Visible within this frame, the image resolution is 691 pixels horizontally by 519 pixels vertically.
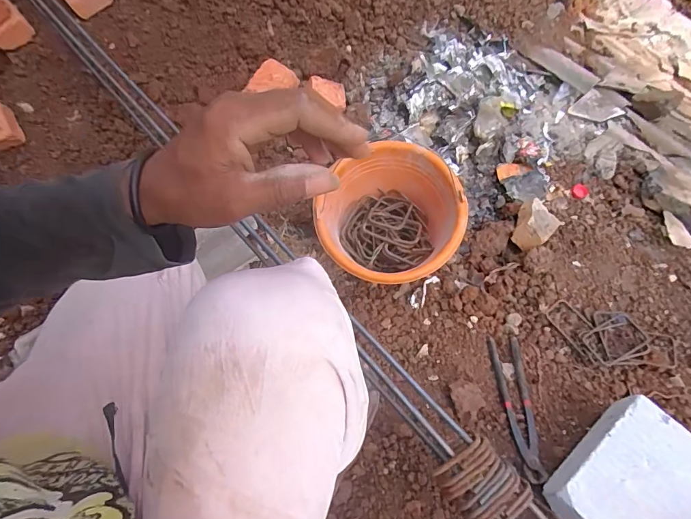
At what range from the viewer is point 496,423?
0.650 metres

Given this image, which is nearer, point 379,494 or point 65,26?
point 379,494

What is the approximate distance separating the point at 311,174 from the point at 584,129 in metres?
0.938

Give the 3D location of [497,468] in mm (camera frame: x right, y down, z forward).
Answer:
(161, 221, 436)

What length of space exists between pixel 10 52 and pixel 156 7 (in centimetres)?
28.4

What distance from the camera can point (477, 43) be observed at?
0.961 m

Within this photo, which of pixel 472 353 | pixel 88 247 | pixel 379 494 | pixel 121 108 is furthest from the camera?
pixel 121 108

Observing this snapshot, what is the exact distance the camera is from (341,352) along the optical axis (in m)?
0.266

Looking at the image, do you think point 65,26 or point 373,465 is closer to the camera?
point 373,465

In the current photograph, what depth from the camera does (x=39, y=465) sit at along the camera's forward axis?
0.327m

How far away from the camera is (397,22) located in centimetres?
95.1

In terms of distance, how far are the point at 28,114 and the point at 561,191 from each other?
110.0 cm

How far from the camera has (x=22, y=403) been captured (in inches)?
15.81

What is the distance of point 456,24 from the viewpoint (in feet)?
3.176

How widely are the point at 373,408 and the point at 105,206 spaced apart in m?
0.543

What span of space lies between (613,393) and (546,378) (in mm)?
103

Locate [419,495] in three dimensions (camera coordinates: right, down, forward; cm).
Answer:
(10.8, 34.4, 59.9)

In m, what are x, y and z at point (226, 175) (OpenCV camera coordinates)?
(-0.068, -0.048, 0.228)

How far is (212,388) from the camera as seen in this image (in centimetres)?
23.2

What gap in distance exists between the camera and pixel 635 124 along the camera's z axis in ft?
3.036

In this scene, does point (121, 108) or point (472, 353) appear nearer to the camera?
point (472, 353)

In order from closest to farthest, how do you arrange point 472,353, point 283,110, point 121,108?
point 283,110 → point 472,353 → point 121,108

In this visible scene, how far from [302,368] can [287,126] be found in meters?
0.141
